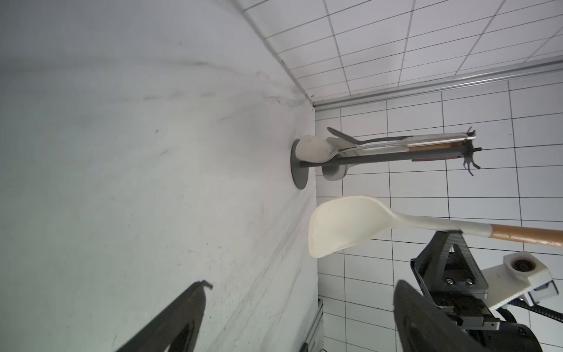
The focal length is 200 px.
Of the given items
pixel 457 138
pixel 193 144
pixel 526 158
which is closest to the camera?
pixel 193 144

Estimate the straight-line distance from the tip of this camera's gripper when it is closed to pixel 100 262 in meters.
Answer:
0.173

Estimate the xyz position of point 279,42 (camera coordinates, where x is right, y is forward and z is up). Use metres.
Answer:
(-0.029, 0.468, 0.298)

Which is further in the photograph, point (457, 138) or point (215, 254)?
point (457, 138)

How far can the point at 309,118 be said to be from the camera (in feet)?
2.345

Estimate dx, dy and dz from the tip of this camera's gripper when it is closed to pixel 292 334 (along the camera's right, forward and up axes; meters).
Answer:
(0.001, 0.428, -0.340)

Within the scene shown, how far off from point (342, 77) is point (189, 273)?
2.050 ft

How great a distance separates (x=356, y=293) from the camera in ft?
2.407

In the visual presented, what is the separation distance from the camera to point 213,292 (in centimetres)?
27.7

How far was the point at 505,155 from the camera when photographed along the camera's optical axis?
58.4 centimetres

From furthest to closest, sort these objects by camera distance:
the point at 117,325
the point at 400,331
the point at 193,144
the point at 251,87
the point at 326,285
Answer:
the point at 326,285 → the point at 251,87 → the point at 193,144 → the point at 117,325 → the point at 400,331

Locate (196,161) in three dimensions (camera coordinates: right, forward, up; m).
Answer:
(-0.123, 0.257, 0.019)

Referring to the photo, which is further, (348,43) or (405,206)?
(405,206)

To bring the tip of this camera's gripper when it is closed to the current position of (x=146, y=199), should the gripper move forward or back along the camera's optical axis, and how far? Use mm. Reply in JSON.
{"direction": "forward", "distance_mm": 103}

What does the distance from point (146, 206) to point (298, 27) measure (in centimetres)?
43.2

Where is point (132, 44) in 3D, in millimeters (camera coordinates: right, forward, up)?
(-154, 191, 120)

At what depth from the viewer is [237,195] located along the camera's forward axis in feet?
1.086

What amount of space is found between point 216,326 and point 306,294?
428 millimetres

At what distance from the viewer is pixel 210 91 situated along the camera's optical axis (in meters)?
0.282

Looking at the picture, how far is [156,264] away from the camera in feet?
0.674

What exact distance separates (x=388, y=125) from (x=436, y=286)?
0.578m

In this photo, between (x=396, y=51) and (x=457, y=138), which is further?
(x=396, y=51)

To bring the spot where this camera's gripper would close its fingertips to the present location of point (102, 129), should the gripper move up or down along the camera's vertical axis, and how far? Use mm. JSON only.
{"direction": "up", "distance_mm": 88}

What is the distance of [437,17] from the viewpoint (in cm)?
40.8

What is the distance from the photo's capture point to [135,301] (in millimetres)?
186

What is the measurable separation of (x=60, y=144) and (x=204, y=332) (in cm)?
24.9

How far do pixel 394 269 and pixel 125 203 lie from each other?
2.526ft
